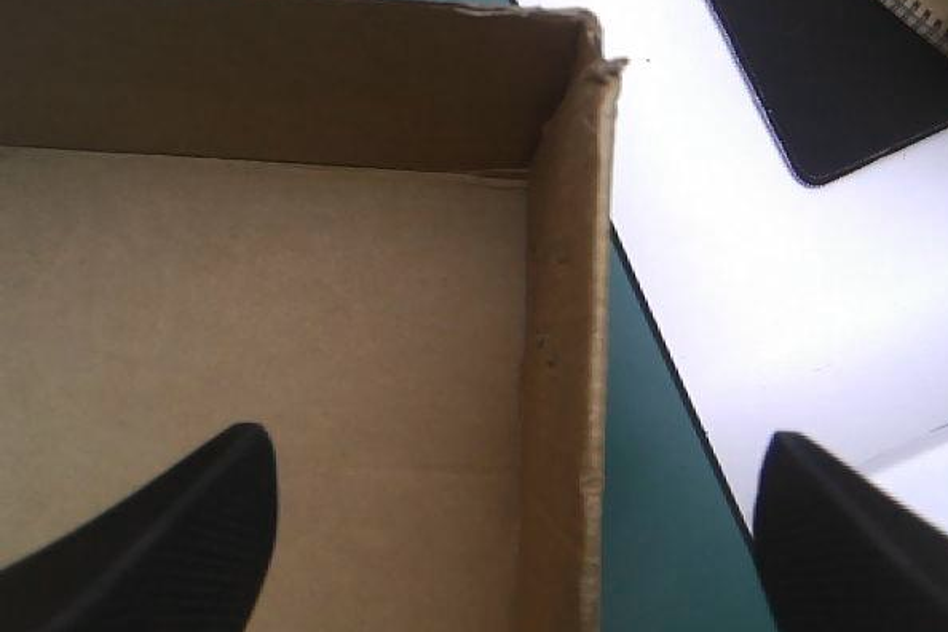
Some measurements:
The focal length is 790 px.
> To center the gripper on the box at (307, 216), go left or right?
A) right B) left
B)
> What's the forward offset of the box at (307, 216) from the fingertips along the tool axis?
A) 0.146 meters B) 0.073 meters C) 0.295 meters D) 0.036 meters
A)
